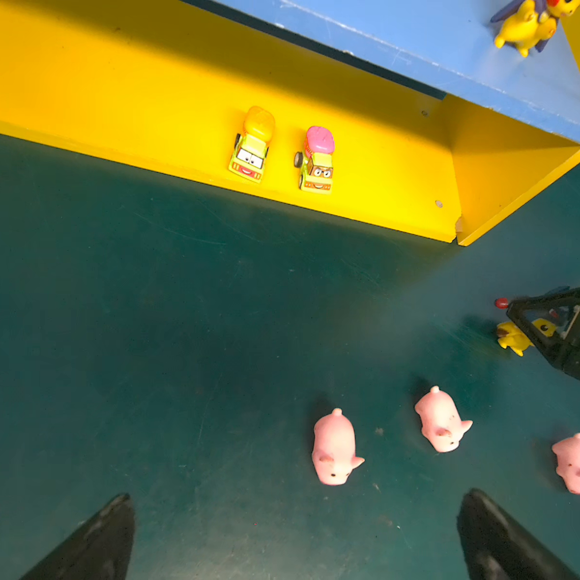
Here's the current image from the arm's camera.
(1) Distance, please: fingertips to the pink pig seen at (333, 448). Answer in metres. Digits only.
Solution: 0.14
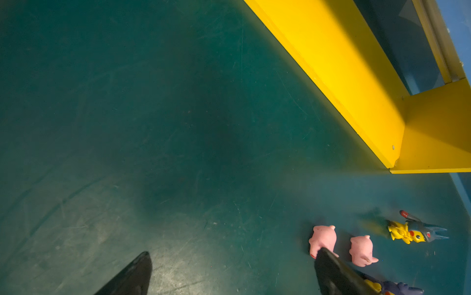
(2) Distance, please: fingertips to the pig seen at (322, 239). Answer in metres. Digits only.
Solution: 0.19
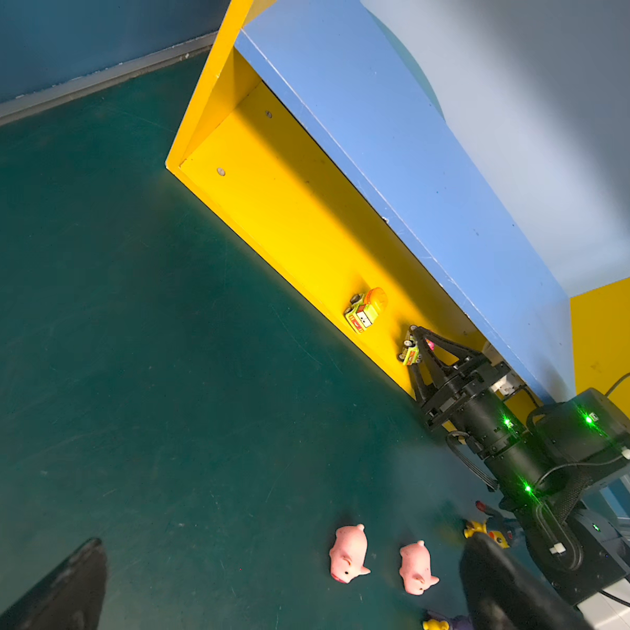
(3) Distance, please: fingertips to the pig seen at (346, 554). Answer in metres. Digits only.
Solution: 0.27
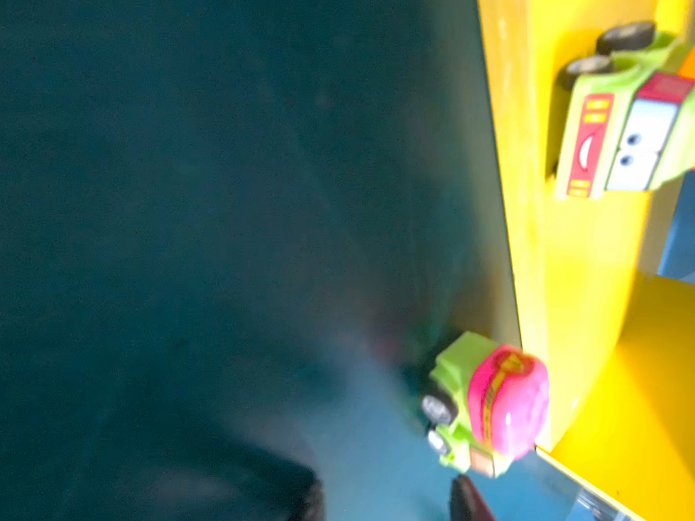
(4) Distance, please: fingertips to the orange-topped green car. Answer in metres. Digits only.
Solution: 0.11
